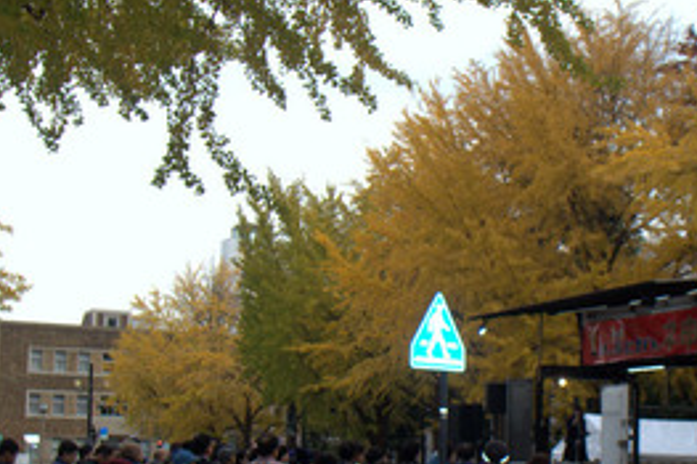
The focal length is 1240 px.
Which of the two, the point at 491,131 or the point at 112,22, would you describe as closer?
the point at 112,22

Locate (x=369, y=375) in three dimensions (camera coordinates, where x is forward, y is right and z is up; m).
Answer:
(27.90, 0.49, -3.21)

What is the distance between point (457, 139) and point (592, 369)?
19.7 feet

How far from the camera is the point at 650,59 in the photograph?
25.3 metres

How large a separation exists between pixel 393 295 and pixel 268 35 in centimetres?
1730

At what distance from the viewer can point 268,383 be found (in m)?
37.6

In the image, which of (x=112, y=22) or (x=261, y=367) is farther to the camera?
(x=261, y=367)

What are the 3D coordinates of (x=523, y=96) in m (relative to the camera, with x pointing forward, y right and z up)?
(24.26, 3.42, 2.64)

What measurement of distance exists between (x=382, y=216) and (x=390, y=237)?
2.80 feet

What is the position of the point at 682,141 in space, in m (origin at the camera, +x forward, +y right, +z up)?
(21.48, 5.86, 1.60)

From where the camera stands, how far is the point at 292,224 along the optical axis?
8.80 metres

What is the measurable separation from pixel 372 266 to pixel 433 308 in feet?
48.0

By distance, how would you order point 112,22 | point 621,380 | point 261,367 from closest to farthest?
1. point 112,22
2. point 621,380
3. point 261,367

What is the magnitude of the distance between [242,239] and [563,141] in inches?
698

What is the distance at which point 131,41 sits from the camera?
7901 mm

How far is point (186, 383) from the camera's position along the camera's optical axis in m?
48.2

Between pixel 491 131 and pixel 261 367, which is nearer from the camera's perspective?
pixel 491 131

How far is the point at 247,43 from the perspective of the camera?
821 cm

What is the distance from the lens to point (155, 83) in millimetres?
8297

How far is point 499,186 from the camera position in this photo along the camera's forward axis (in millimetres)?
24273

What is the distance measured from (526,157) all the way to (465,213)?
1599 mm

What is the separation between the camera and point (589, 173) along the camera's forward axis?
76.6ft

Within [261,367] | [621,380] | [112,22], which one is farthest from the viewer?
[261,367]
